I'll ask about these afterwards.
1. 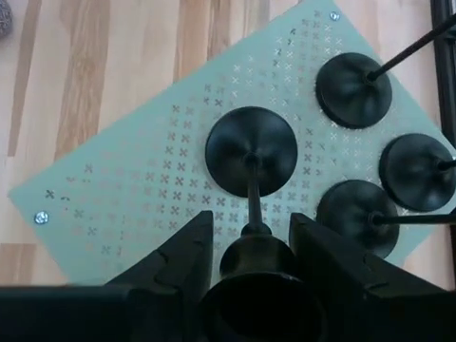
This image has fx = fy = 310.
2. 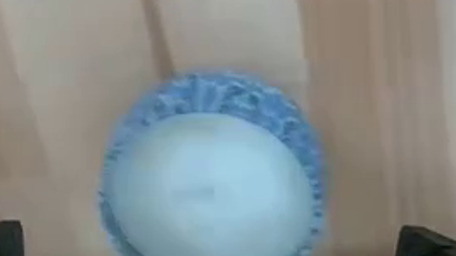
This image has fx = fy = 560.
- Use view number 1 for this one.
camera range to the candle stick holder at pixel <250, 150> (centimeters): 22
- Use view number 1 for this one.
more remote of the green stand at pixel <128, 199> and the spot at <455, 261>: spot at <455, 261>
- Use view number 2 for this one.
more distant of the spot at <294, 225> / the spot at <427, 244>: spot at <294, 225>
